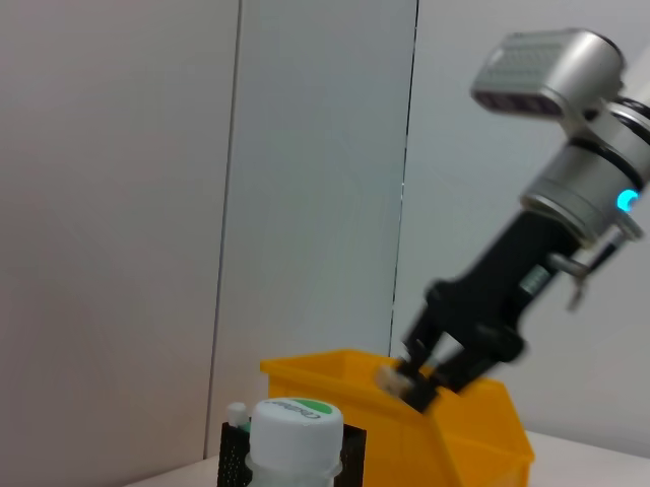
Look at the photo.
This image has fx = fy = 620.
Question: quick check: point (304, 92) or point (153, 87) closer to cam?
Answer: point (153, 87)

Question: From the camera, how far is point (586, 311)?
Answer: about 86.4 cm

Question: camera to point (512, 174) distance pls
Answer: about 92.2 cm

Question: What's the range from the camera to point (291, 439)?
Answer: about 19.8 cm

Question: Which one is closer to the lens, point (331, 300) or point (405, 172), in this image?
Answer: point (331, 300)

